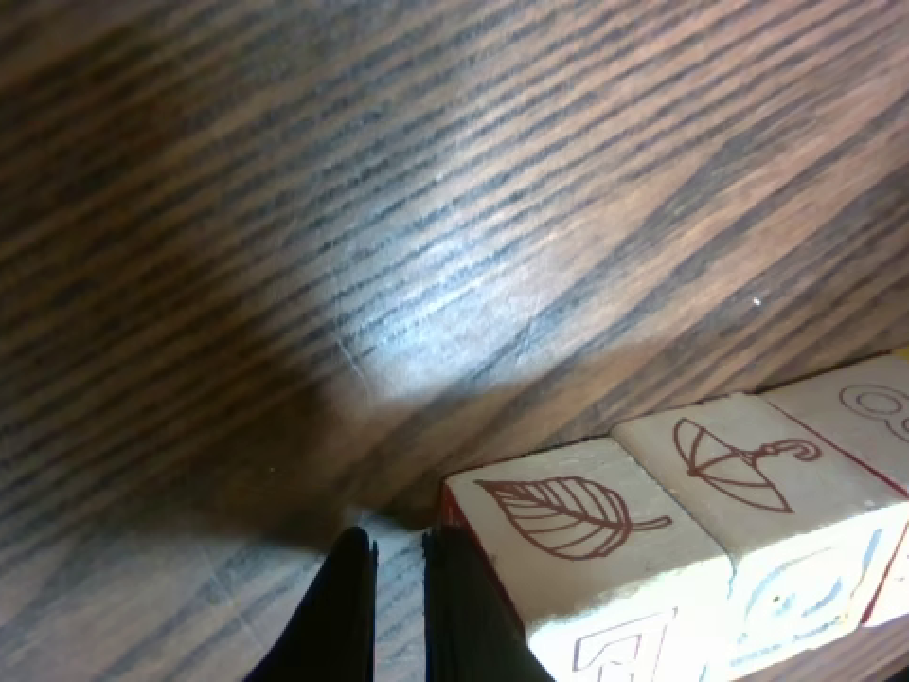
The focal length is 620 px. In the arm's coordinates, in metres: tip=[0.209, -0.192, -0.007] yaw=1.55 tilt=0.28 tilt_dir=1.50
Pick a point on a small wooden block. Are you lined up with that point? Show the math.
Small wooden block: pixel (802, 518)
Where the gripper would land: (378, 533)
Gap right in the picture: about 0.056 m
Gap up in the picture: about 0.012 m
Picture right, in the arm's axes = (cos(yaw), sin(yaw)) = (cos(1.55), sin(1.55)) = (0.021, 1.000)
Picture up, in the arm's axes = (-sin(yaw), cos(yaw)) = (-1.000, 0.021)
Move = gap right * picture right + gap up * picture up = 0.056 * (0.021, 1.000) + 0.012 * (-1.000, 0.021) = (-0.011, 0.056) m
New position = tip + move = (0.209, -0.192) + (-0.011, 0.056) = (0.198, -0.136) m
Distance to move = sqrt((-0.011)^2 + 0.056^2) = 0.057 m
Lined up (within 0.02 m)? 0.057 >= 0.02, so no
